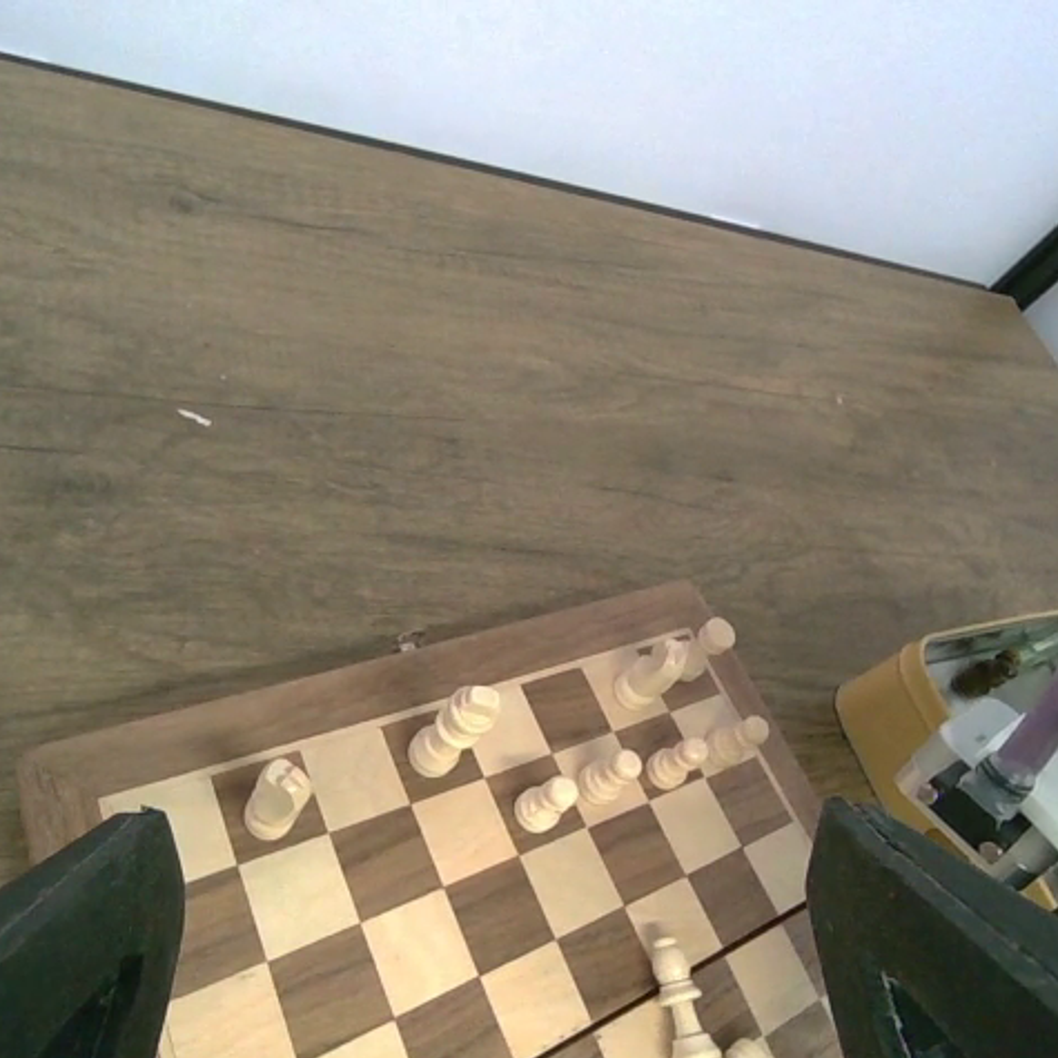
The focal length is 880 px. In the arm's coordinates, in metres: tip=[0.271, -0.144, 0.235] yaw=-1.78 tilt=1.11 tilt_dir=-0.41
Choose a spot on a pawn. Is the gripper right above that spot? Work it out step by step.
Pawn: pixel (669, 767)
Going straight down, the gripper lands at: (235, 1055)
Gap right in the image ≈ 0.147 m
Gap up in the image ≈ 0.102 m
Image right, in the arm's axes = (cos(yaw), sin(yaw)) = (cos(-1.78), sin(-1.78)) = (-0.208, -0.978)
Image up, in the arm's axes = (-sin(yaw), cos(yaw)) = (0.978, -0.208)
Move = gap right × image right + gap up × image up = 0.147 × (-0.208, -0.978) + 0.102 × (0.978, -0.208) = (0.069, -0.165) m
Target = tip + move = (0.271, -0.144) + (0.069, -0.165) = (0.340, -0.309) m
Length of the move = √(0.069² + (-0.165)²) = 0.179 m
Lined up (within 0.02 m)? 0.179 ≥ 0.02, so no
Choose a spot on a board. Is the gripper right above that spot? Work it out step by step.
Board: pixel (410, 929)
Going straight down, the gripper lands at: (235, 1055)
Gap right in the image ≈ 0.049 m
Gap up in the image ≈ 0.037 m
Image right, in the arm's axes = (cos(yaw), sin(yaw)) = (cos(-1.78), sin(-1.78)) = (-0.208, -0.978)
Image up, in the arm's axes = (-sin(yaw), cos(yaw)) = (0.978, -0.208)
Move = gap right × image right + gap up × image up = 0.049 × (-0.208, -0.978) + 0.037 × (0.978, -0.208) = (0.026, -0.056) m
Target = tip + move = (0.271, -0.144) + (0.026, -0.056) = (0.297, -0.200) m
Length of the move = √(0.026² + (-0.056)²) = 0.062 m
Lined up (within 0.02 m)? 0.062 ≥ 0.02, so no
